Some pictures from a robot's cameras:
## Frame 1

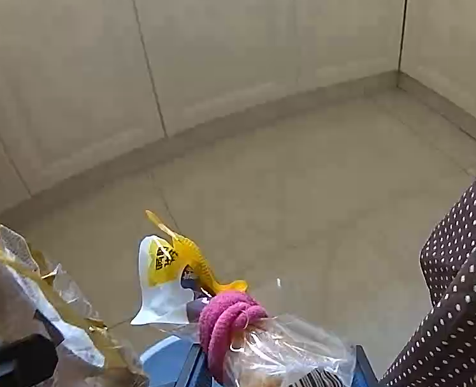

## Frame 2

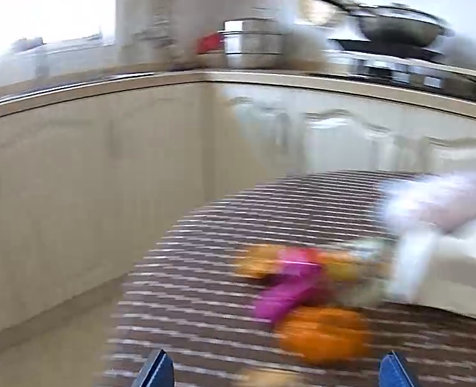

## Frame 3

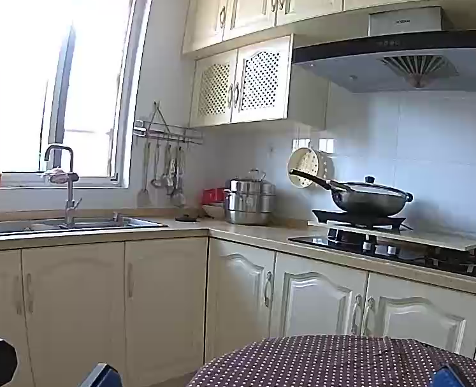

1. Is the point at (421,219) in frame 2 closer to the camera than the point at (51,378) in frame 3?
Yes.
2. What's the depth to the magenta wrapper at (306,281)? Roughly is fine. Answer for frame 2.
0.21m.
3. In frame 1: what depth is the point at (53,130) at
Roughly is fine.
0.93m.
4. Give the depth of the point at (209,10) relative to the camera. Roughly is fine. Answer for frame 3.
2.11m.
